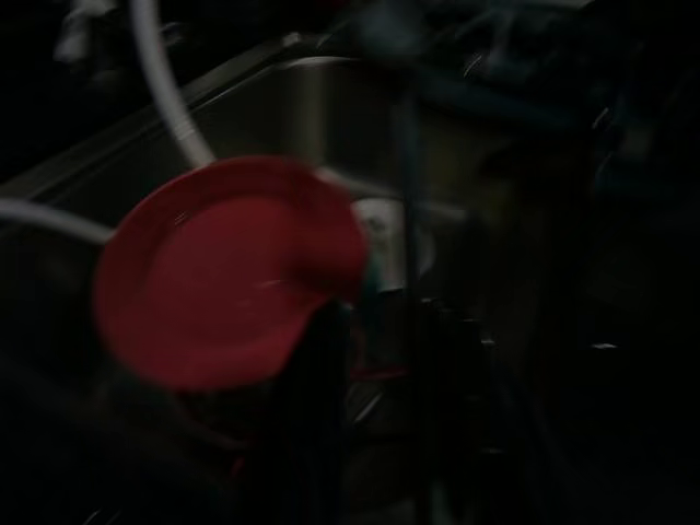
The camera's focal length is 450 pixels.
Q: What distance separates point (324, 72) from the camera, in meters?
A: approximately 0.540 m
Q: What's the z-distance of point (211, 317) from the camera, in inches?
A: approximately 13.1 in
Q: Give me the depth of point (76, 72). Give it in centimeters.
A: approximately 38.8 cm
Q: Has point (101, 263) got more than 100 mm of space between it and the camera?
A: yes
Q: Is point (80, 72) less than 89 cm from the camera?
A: yes
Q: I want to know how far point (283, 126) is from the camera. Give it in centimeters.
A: approximately 54.1 cm
